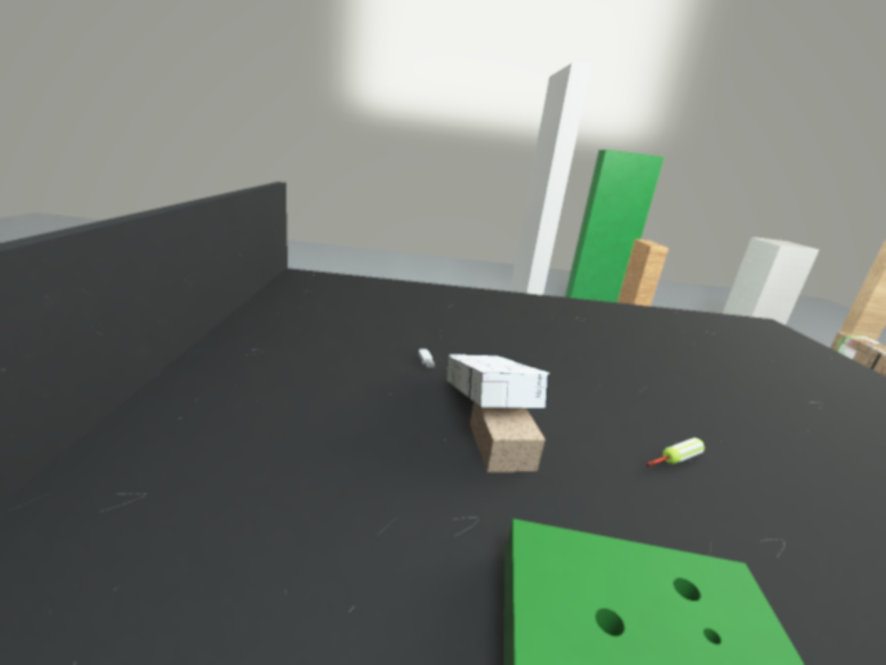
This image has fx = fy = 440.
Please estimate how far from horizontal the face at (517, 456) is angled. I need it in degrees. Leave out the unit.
90

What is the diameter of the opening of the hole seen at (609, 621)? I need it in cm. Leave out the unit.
2.0

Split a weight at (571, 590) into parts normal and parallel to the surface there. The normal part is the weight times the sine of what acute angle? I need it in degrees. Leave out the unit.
90

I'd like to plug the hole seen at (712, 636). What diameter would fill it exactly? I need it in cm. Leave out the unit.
1.1

